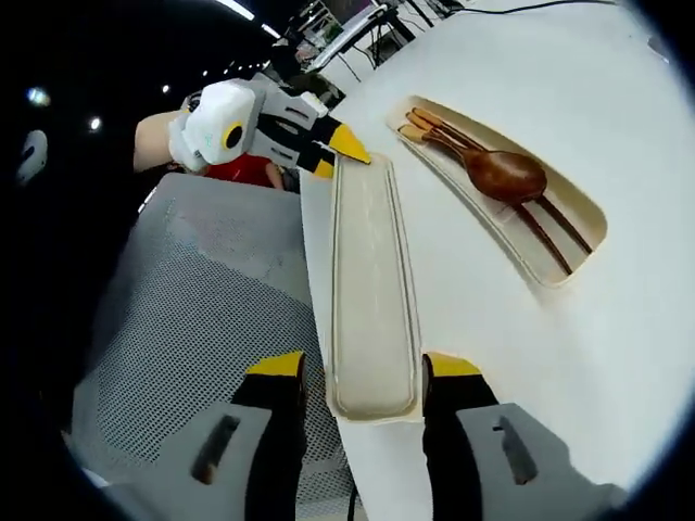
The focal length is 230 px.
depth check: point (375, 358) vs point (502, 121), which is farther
Point (502, 121).
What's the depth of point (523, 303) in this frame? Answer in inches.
3.9 inches.
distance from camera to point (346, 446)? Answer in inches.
5.4 inches.
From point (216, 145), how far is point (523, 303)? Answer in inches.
9.6 inches.
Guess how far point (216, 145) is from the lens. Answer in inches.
5.8 inches.
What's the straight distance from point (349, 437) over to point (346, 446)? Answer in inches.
0.4 inches.
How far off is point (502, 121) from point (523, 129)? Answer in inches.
1.0 inches.
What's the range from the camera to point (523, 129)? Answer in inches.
5.0 inches.
